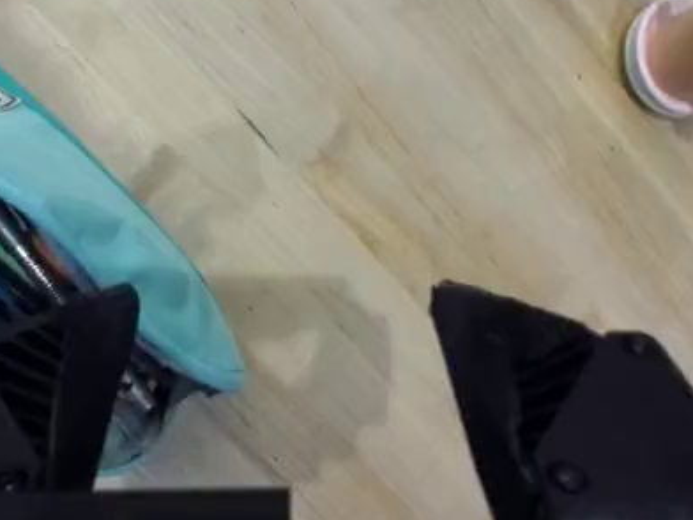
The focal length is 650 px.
Relative to the surface at (186, 91), how far back does the pinkish roll seen at (688, 52) sit in cm? Leave out the unit.
6.8
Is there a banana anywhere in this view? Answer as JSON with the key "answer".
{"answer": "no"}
What's the straight distance from the pinkish roll seen at (688, 52) over to the surface at (186, 91) in cm? Leave out the unit.
31.2
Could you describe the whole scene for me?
A dark gripper with two fingers is held over a light wooden surface. On the left is an open turquoise pouch holding pens or similar items, and a pinkish round object is partly visible in the top right corner. Soft shadows fall across the wood in between.
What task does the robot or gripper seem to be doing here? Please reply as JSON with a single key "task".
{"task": "reaching toward an open pouch of pens, perhaps to take something out or put something in"}
What depth does the camera see the surface at (577, 237) at in cm? Leave out the unit.
44.9
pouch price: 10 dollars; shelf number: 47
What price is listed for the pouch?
10 dollars
